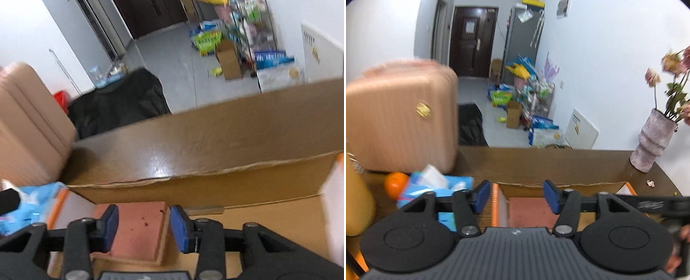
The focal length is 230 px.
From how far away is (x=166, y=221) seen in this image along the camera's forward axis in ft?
0.792

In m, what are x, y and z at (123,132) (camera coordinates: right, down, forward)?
(-0.096, -0.015, 0.451)

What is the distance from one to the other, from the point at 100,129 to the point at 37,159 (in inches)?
29.16

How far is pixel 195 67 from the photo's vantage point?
2.349m

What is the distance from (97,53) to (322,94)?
3.012 meters

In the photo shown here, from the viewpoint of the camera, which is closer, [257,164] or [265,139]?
[257,164]

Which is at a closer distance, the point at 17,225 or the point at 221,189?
the point at 221,189

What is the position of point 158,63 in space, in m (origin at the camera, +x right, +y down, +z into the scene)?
(-0.166, -1.006, 2.846)

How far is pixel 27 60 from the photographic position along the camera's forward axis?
2266 millimetres

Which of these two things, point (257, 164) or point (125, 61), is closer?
point (257, 164)

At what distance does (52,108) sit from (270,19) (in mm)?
1731

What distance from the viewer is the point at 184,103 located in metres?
1.916

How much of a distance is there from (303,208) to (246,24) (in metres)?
1.705

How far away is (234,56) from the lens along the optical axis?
69.00 inches

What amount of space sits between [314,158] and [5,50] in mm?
3178

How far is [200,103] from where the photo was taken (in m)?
1.825

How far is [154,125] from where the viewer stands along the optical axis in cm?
43.0

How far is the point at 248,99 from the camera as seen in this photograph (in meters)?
0.391

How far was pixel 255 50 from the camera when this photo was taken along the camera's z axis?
1669 millimetres

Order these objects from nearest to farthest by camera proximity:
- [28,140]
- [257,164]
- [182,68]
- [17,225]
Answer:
[257,164], [17,225], [28,140], [182,68]

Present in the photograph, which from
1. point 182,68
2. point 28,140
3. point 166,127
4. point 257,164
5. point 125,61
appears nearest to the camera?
point 257,164

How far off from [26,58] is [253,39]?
250.5cm

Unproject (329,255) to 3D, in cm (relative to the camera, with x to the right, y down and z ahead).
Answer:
(16.3, 11.0, 16.5)
